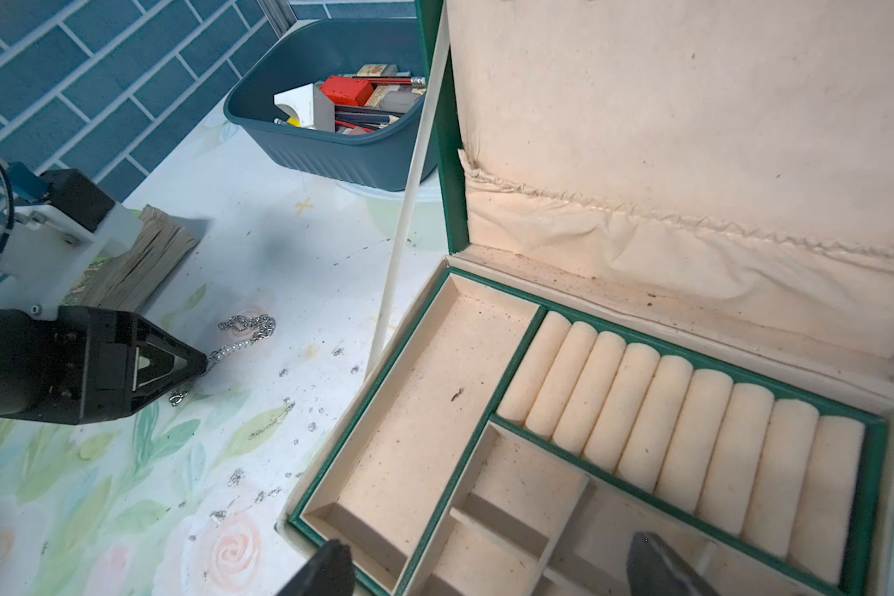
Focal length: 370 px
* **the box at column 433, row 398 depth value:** 209 millimeters
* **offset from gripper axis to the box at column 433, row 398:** Left: 28 millimeters, down: 33 millimeters
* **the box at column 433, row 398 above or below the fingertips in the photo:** Above
